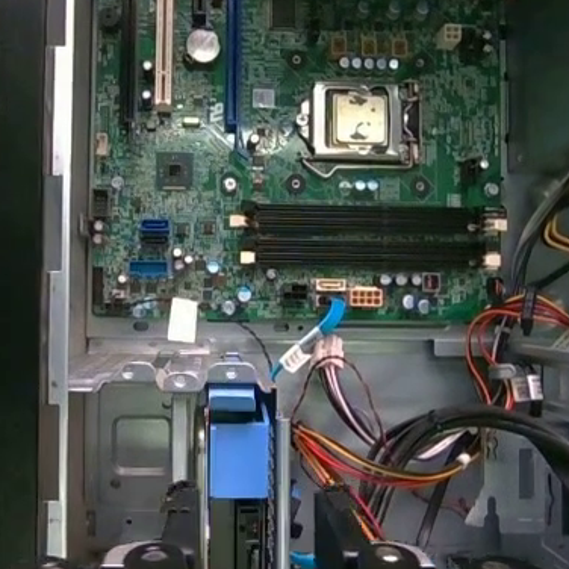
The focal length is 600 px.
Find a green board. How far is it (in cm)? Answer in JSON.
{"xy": [357, 12], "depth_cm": 36.0}
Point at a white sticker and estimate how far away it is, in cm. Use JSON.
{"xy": [183, 318], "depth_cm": 30.2}
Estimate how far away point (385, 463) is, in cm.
30.9
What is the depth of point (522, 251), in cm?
35.3
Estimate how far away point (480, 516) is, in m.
0.316
